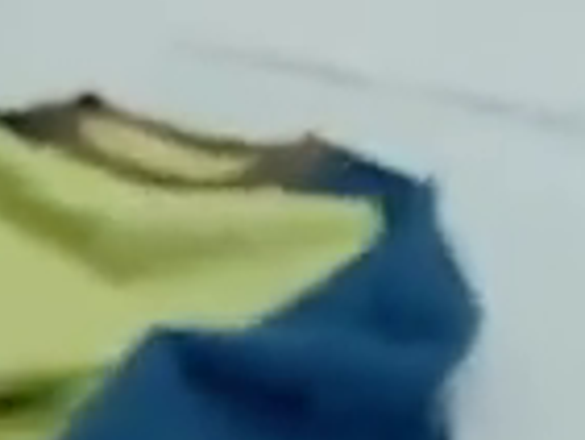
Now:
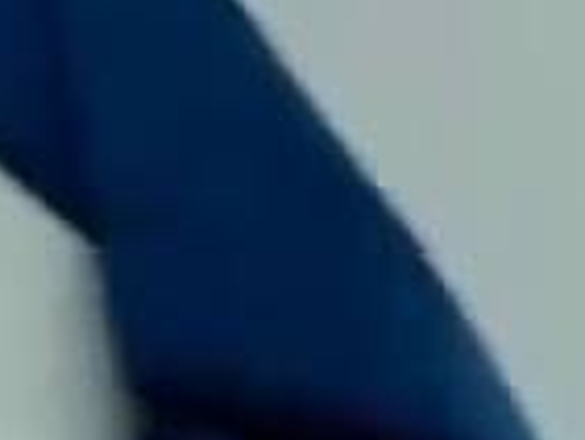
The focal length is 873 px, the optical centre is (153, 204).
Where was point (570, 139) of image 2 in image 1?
out of view
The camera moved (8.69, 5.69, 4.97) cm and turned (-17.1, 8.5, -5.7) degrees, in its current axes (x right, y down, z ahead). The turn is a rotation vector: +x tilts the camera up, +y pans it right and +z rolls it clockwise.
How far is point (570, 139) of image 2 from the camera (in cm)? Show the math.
In image 1: out of view, so can't triangulate
Estimated depth ≈ 22.0 cm
